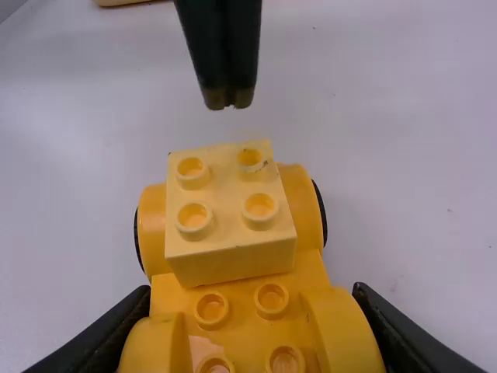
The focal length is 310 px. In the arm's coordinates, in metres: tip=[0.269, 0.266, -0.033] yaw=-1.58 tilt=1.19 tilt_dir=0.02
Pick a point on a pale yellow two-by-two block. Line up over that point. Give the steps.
Pale yellow two-by-two block: pixel (229, 218)
Going straight down, the gripper lands at: (251, 301)
Offset right in the picture ~ -0.004 m
Offset up in the picture ~ 0.010 m
Picture right, in the arm's axes = (cos(yaw), sin(yaw)) = (cos(-1.58), sin(-1.58)) = (-0.009, -1.000)
Picture up, in the arm's axes = (-sin(yaw), cos(yaw)) = (1.000, -0.009)
Move = offset right * picture right + offset up * picture up = -0.004 * (-0.009, -1.000) + 0.010 * (1.000, -0.009) = (0.010, 0.004) m
New position = tip + move = (0.269, 0.266) + (0.010, 0.004) = (0.279, 0.270) m
Length of the move = sqrt(0.010**2 + 0.004**2) = 0.011 m
Lined up before the move (within 0.02 m)? 0.011 < 0.02, so yes
